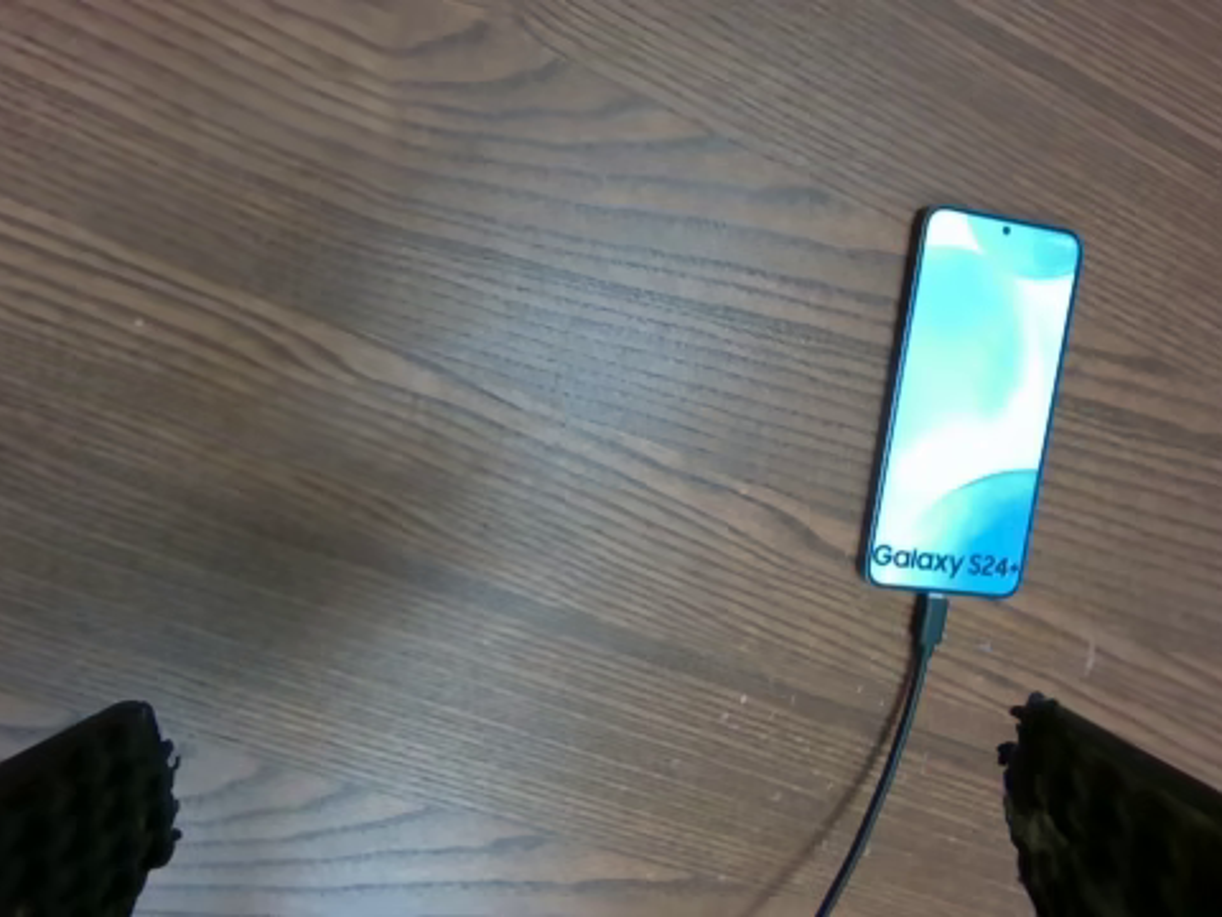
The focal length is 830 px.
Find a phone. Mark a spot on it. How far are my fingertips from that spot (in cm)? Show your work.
Where the fingertips would meet: pixel (558, 753), depth ~ 9.5 cm
Phone: pixel (999, 263), depth ~ 33.7 cm
Ahead = object depth - fingertip depth = 33.7 - 9.5 = 24.2 cm
Right of the fingertips ~ 17.8 cm
Down from the fingertips ~ -11.4 cm
Total distance = sqrt(ahead**2 + right**2 + down**2) = sqrt(24.2**2 + 17.8**2 + (-11.4)**2) = 32.1 cm
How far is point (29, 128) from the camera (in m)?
0.271
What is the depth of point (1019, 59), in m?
0.339
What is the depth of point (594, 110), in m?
0.307
